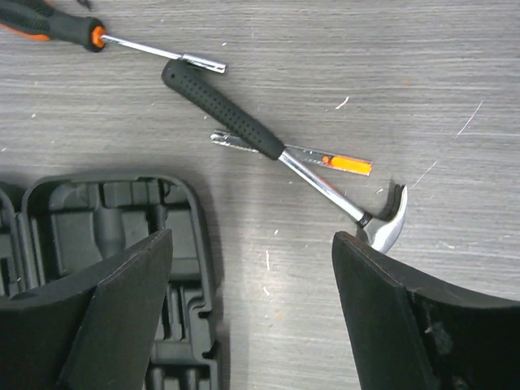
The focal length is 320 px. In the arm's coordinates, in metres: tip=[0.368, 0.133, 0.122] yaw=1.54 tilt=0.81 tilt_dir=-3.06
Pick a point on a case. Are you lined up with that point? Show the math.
Case: at (62, 225)
Going straight down, the gripper lands at: (269, 211)
Error right in the image ≈ -0.172 m
Error up in the image ≈ -0.012 m
Image right, in the arm's axes = (cos(yaw), sin(yaw)) = (cos(1.54), sin(1.54)) = (0.031, 1.000)
Image up, in the arm's axes = (-sin(yaw), cos(yaw)) = (-1.000, 0.031)
Move = error right · image right + error up · image up = -0.172 · (0.031, 1.000) + (-0.012) · (-1.000, 0.031) = (0.007, -0.172) m
Target = tip + move = (0.368, 0.133) + (0.007, -0.172) = (0.375, -0.039) m
Distance to move = √(0.007² + (-0.172)²) = 0.172 m
Lined up (within 0.02 m)? 0.172 ≥ 0.02, so no
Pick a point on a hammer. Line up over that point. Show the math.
Hammer: at (379, 233)
Going straight down, the gripper lands at: (269, 211)
Error right in the image ≈ 0.083 m
Error up in the image ≈ -0.014 m
Image right, in the arm's axes = (cos(yaw), sin(yaw)) = (cos(1.54), sin(1.54)) = (0.031, 1.000)
Image up, in the arm's axes = (-sin(yaw), cos(yaw)) = (-1.000, 0.031)
Move = error right · image right + error up · image up = 0.083 · (0.031, 1.000) + (-0.014) · (-1.000, 0.031) = (0.017, 0.083) m
Target = tip + move = (0.368, 0.133) + (0.017, 0.083) = (0.385, 0.216) m
Distance to move = √(0.017² + 0.083²) = 0.085 m
Lined up before the move (within 0.02 m)? 0.085 ≥ 0.02, so no
